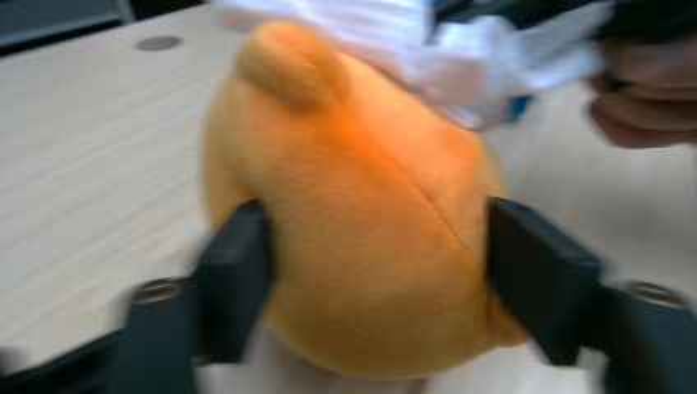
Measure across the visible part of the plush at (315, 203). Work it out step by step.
Physical size ≈ 8.1 cm
Edge pixels: (212, 219), (500, 175)
Apparent size = √((500 − 212)² + (219 − 175)²) = 291 px
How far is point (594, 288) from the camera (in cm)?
6.5
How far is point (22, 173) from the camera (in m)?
0.238
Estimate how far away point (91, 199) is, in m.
0.221
